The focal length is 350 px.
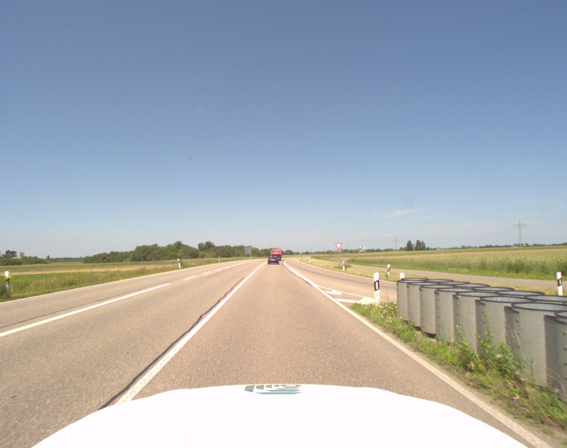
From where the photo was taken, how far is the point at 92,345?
5689mm

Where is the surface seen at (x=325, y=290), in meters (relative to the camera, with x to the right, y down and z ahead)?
(1.75, 2.77, 14.56)

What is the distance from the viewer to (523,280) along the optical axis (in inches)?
749

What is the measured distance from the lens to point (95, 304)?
10.7 m

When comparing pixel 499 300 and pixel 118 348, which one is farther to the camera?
pixel 118 348

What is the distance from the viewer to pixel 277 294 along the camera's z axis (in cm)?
1306

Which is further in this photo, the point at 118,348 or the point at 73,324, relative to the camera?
the point at 73,324

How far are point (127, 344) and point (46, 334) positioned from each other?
2.20m

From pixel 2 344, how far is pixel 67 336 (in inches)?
39.8

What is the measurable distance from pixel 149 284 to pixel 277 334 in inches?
508

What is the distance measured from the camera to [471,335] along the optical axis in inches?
184

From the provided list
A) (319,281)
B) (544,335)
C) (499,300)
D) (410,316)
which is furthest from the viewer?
(319,281)

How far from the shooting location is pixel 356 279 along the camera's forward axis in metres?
21.7

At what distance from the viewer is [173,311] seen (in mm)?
9128

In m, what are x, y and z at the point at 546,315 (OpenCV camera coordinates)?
(2.68, 0.94, 3.62)

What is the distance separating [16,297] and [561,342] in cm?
1670

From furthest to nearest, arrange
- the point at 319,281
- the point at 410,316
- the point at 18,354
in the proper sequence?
1. the point at 319,281
2. the point at 410,316
3. the point at 18,354

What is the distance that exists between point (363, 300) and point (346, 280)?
30.7 feet

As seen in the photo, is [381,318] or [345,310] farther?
[345,310]

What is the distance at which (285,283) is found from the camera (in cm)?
1760

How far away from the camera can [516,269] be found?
22.0m

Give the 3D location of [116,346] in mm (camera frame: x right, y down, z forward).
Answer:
(-2815, 2044, 5589)

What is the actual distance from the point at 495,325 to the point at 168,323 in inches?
244
